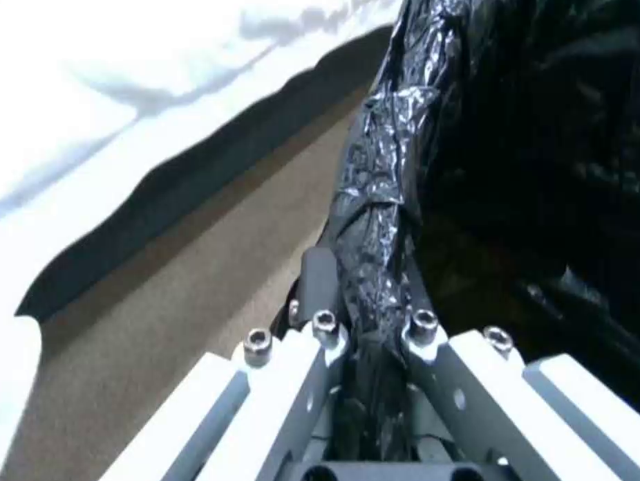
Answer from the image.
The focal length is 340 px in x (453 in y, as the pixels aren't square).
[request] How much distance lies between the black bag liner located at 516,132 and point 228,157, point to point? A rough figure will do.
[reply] 33 cm.
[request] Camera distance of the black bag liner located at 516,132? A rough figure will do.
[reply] 19 cm.
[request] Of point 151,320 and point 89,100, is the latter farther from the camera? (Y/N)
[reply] N.
